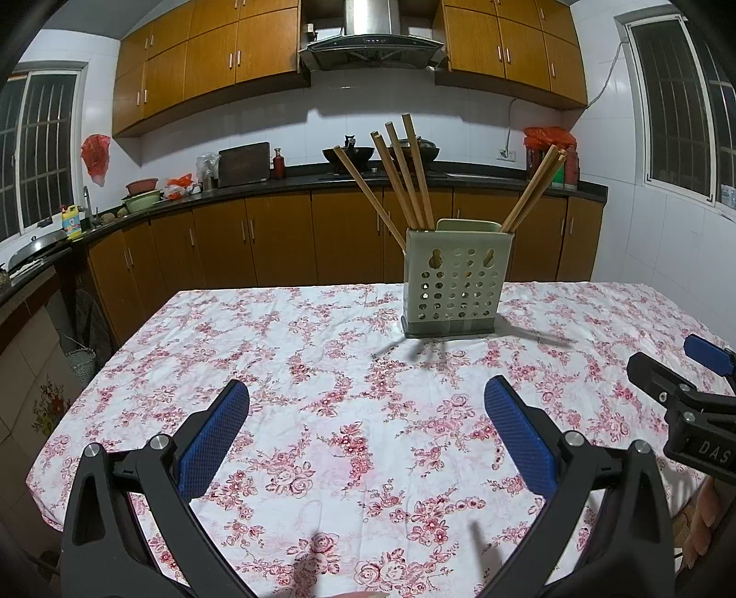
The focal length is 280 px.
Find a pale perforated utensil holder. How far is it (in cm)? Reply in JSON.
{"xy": [456, 264], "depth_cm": 32.3}
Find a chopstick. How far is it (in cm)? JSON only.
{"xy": [415, 154], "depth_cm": 23.5}
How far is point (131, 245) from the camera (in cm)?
125.1
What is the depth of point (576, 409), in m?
0.226
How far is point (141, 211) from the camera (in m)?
1.389
